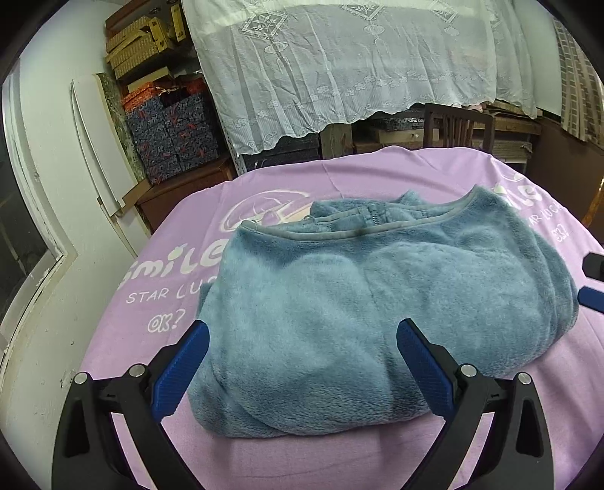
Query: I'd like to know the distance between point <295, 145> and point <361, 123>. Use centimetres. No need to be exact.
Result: 38 cm
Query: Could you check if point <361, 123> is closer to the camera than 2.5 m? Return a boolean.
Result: True
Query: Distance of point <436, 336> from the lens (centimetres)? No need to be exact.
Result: 13 cm
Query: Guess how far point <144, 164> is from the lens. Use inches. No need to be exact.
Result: 43 in
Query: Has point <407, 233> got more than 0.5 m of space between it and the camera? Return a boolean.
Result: False
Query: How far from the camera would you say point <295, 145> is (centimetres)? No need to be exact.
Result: 106 cm
